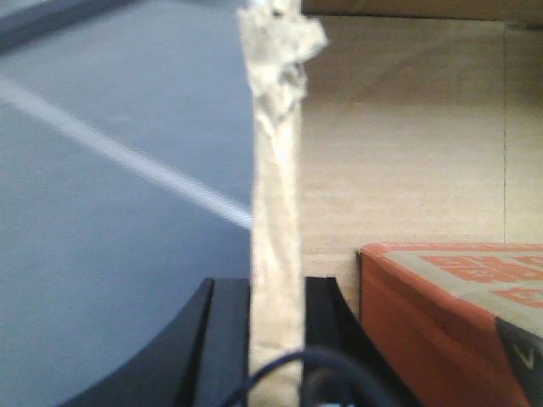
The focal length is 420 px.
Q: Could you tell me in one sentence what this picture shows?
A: A pale, rough-looking upright strip runs down the middle of a blurry close-up, with a blue-grey surface crossed by a white line on the left and plain brown cardboard with a printed red-orange box on the right.
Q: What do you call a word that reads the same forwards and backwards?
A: A palindrome
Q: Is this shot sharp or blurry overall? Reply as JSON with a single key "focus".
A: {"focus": "blurry"}
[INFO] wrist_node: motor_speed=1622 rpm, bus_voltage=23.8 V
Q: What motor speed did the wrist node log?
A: The wrist node logged a motor speed of 1622 rpm.
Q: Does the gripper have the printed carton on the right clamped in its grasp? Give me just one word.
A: No
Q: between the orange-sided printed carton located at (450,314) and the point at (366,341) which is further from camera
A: the orange-sided printed carton located at (450,314)
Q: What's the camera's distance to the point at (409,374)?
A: 19.1 centimeters
